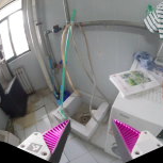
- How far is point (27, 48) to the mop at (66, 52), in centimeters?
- 161.9 cm.
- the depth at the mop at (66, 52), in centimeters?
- 92.1 cm.
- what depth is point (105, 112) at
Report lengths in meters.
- 1.108 m.
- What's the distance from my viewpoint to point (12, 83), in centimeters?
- 141.4 cm.
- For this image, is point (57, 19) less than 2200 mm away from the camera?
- Yes.
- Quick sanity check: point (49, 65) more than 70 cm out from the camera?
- Yes.
